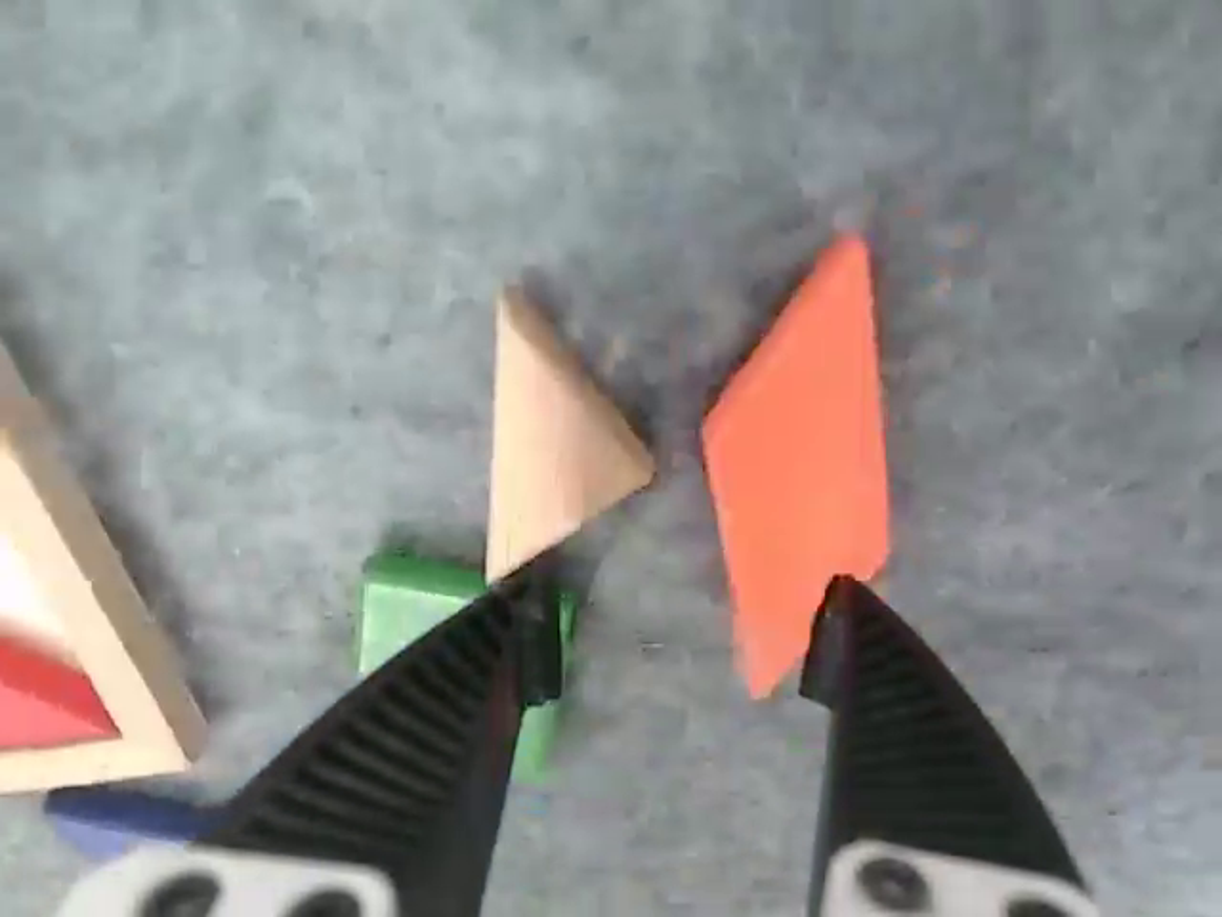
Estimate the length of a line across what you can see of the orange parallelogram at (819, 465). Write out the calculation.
Actual size ≈ 2.8 cm
Edges: (706, 474), (885, 460)
Apparent size = sqrt((885 - 706)^2 + (474 - 460)^2) = 180 px
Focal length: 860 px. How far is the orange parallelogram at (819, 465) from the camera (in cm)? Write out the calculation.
Depth = focal length * actual size / apparent size = 860 * 2.8 / 180 = 13.4 cm
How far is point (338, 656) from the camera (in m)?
0.16
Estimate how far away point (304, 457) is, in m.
0.14
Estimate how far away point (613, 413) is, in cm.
13.2
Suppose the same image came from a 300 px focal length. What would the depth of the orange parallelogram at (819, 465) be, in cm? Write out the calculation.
Depth = focal length * actual size / apparent size = 300 * 2.8 / 180 = 4.7 cm
